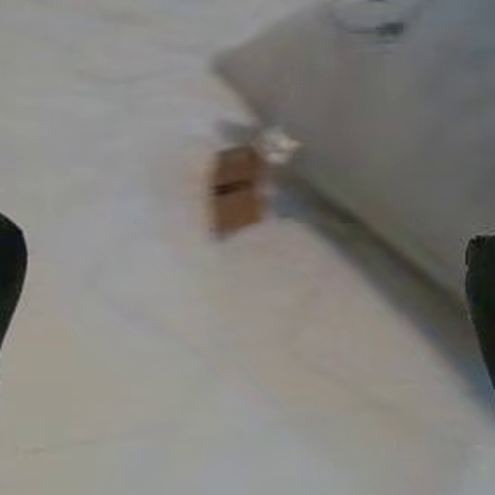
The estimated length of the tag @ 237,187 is 4.7 cm.
